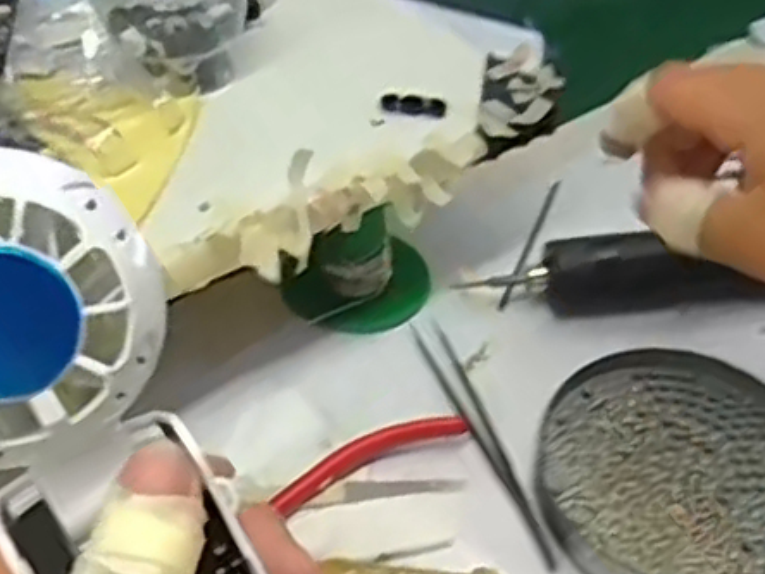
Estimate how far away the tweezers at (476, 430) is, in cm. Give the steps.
Edge pixels: (414, 321), (558, 564)
Real size across the line of sight ≈ 11.5 cm
Size in pixels = √((558 - 414)² + (564 - 321)²) = 282 px
Focal length ≈ 1010 px
Distance from the camera = focal length × real size / size in pixels = 1010 × 11.5 / 282 = 41.2 cm
